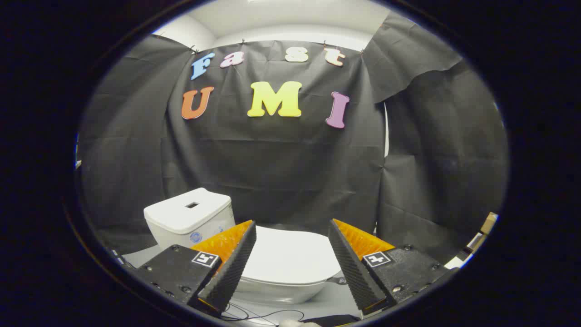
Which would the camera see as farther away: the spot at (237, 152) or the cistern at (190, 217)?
the spot at (237, 152)

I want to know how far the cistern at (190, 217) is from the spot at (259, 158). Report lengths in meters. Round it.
I'd say 0.73 m.

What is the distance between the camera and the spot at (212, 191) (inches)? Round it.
Depth: 42 in.

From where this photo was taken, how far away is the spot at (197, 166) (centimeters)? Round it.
About 101 cm from the camera.

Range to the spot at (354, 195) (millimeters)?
Approximately 1036 mm.

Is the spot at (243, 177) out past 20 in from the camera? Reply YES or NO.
YES

